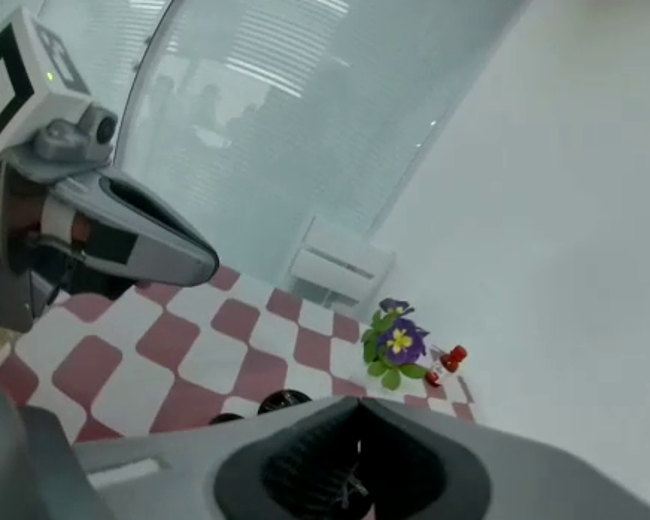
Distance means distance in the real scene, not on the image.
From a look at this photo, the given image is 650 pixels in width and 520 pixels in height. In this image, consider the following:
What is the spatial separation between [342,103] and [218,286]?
0.661 meters

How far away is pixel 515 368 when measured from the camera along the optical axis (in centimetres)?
34.4

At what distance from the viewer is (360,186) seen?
777 millimetres

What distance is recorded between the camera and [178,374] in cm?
23.3

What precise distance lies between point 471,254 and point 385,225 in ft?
1.066

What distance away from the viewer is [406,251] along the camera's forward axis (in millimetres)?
869

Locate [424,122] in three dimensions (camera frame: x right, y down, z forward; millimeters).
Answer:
(317, -474, 664)

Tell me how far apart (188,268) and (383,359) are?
247 millimetres

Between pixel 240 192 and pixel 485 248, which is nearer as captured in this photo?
pixel 485 248

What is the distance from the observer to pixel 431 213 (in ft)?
2.564

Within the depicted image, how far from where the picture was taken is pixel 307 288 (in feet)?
3.131

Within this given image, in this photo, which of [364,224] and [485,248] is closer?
[485,248]

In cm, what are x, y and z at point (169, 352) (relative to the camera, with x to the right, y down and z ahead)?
(-20.3, 11.1, 25.2)

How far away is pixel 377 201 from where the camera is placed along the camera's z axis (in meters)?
0.792

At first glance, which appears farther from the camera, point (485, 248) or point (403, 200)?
point (403, 200)

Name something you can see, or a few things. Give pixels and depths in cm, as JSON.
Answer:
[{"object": "case", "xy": [279, 403], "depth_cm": 22.3}]

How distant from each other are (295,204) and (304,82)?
1.346 ft

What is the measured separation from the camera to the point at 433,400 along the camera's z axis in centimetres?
35.9
